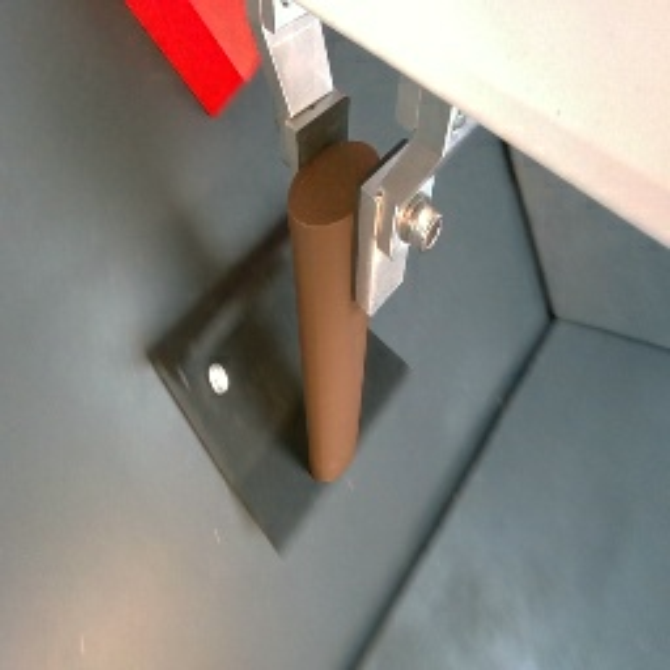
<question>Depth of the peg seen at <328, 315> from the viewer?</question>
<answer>0.146 metres.</answer>
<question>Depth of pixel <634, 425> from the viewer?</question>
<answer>0.377 metres.</answer>
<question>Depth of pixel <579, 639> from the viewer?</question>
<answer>0.305 metres.</answer>
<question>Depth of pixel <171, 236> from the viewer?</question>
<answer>0.221 metres.</answer>
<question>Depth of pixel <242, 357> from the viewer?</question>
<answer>0.238 metres.</answer>
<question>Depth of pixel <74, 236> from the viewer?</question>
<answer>0.196 metres.</answer>
